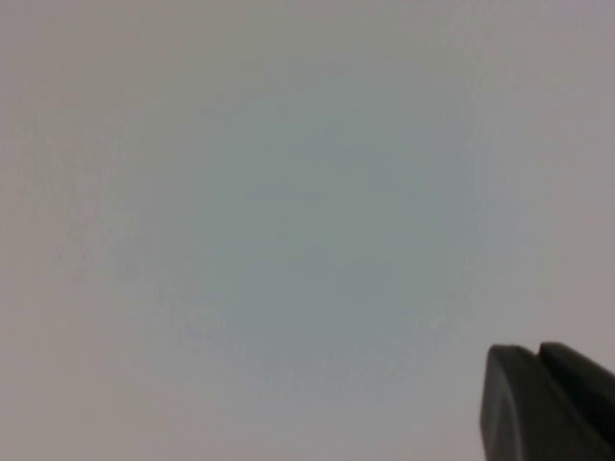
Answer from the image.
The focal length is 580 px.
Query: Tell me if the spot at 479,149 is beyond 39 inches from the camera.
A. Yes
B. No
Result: B
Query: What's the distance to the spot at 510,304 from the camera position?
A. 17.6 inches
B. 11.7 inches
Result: A
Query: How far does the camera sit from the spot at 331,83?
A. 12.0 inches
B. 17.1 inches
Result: B
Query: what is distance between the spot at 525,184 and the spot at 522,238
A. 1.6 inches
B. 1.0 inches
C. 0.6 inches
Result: A
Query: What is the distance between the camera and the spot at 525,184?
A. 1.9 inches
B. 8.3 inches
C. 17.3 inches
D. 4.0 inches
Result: C
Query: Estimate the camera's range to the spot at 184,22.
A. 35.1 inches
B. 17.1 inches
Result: B
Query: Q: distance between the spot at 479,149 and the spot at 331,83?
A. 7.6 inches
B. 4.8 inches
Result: B
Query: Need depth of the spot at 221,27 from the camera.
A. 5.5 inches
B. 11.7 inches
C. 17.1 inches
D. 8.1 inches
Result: C
